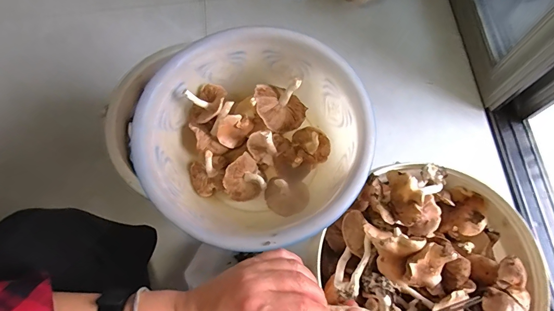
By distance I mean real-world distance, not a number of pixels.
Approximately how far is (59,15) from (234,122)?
2.980 feet

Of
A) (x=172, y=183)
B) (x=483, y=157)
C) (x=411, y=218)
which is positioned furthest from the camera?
(x=483, y=157)

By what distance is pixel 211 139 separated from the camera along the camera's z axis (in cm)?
58.6

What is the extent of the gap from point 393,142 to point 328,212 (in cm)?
46.8

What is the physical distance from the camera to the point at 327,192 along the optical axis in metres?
0.542

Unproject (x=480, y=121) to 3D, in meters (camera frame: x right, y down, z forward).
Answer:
(0.482, -0.080, 0.863)

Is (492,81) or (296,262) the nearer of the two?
(296,262)

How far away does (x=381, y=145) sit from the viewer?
867 millimetres

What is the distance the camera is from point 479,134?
2.774 feet

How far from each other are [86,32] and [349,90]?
0.943m

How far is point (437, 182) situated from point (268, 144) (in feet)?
0.807

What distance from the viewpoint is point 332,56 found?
535mm

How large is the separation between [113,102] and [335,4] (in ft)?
2.192

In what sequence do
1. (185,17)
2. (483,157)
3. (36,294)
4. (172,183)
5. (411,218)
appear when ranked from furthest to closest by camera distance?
(185,17)
(483,157)
(172,183)
(411,218)
(36,294)

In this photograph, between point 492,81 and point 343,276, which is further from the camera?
point 492,81

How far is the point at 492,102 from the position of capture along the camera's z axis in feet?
2.808

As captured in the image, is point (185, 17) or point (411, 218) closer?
point (411, 218)

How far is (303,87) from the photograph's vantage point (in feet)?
1.982

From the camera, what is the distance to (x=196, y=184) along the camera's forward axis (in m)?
0.578

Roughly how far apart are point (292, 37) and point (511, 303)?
0.457 metres

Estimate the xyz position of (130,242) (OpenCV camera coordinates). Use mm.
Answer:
(-251, 149, 624)

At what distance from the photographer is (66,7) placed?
1121mm

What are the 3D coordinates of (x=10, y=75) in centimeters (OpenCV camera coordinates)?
(-80.5, -24.1, 109.7)
